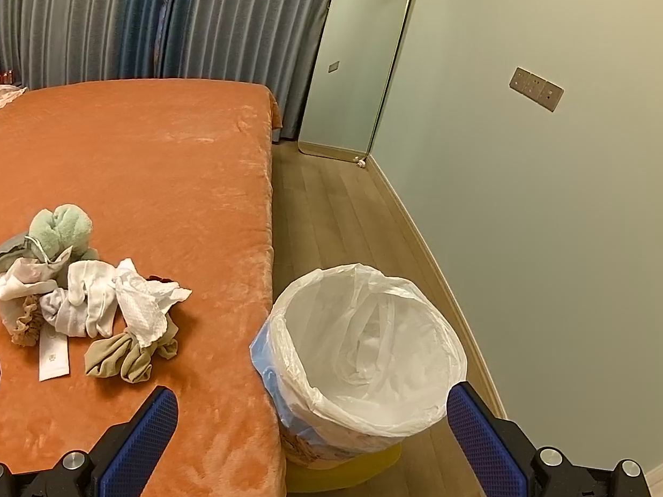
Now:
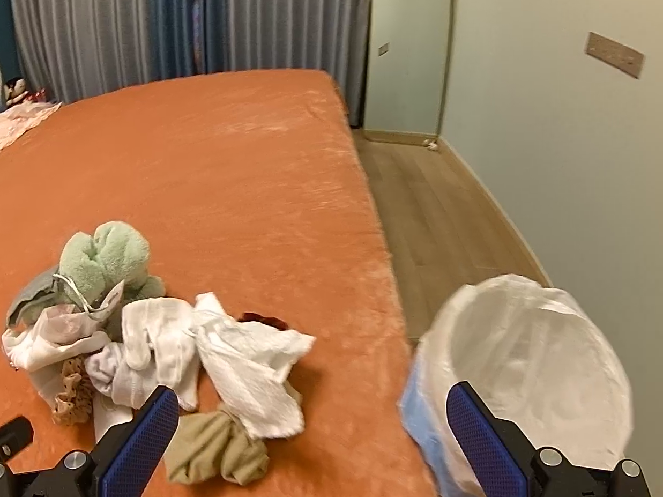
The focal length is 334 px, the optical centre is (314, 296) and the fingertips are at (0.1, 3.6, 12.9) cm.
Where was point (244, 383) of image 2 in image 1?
[139, 308]
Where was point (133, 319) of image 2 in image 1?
[75, 273]
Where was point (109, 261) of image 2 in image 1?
[63, 232]
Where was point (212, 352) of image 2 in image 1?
[123, 290]
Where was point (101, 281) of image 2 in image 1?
[57, 244]
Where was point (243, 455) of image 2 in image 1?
[135, 361]
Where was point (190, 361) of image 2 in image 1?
[110, 304]
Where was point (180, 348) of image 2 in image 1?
[105, 295]
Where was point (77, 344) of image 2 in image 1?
[37, 285]
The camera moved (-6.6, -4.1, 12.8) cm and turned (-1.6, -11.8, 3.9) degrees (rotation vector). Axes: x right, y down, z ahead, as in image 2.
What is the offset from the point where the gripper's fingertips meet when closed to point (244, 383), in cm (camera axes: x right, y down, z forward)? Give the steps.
In image 1: (139, 308)
Lens distortion: significant, but it mostly cancels in the depth
Without the rotation = (139, 308) rotated by (1.6, 11.8, -3.9) degrees = (220, 307)
Parallax in y = 307 - 383 = -76 px
Pixels from centre = 307 - 296 = 11 px
Depth = (focal length × move down - pixels from centre × move ahead) / parallax = (334 × (-4.1) - 11 × 12.8) / (-76) = (-1369.4 - 140.8) / (-76) = -1510.2 / (-76) = 19.9 cm
Right of the camera ≈ -4.4 cm
Down from the camera ≈ 5.4 cm
Offset = (right, down, depth) - fingertips = (-4.4, 5.4, 19.9) - (0.1, 3.6, 12.9) = (-4.5, 1.8, 7.0) cm
Would the fingertips close on that exact spot? no
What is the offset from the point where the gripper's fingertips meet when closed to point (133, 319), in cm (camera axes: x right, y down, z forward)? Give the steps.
In image 1: (75, 273)
Lens distortion: too large to triangulate
Depth ≈ 26.5 cm
Right of the camera ≈ -16.1 cm
Down from the camera ≈ 2.1 cm
Offset = (right, down, depth) - fingertips = (-16.1, 2.1, 26.5) - (0.1, 3.6, 12.9) = (-16.2, -1.5, 13.6) cm
Would the fingertips close on that exact spot? no
